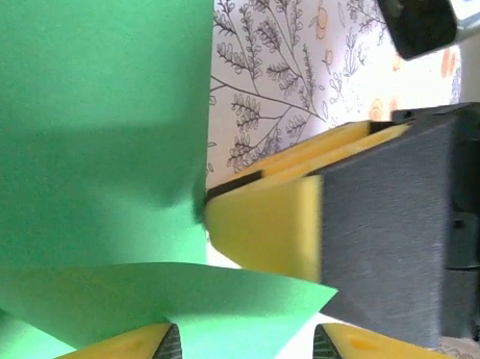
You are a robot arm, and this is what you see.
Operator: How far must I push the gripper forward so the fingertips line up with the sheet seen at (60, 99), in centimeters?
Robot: 2.3 cm
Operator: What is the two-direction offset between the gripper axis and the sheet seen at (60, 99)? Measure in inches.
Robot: left 1.7 in / up 2.0 in
